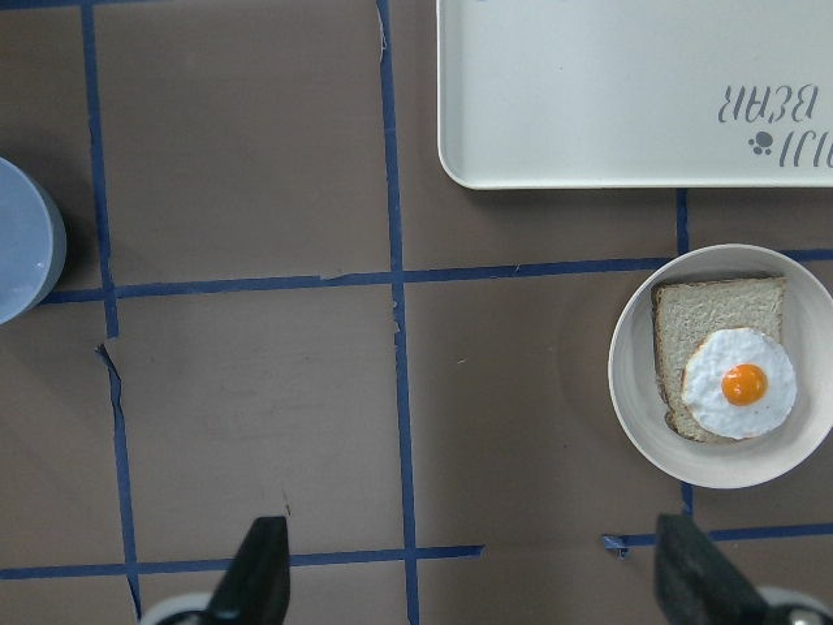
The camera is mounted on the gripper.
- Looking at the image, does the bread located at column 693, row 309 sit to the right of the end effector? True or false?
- True
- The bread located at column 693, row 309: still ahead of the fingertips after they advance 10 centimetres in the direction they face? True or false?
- True
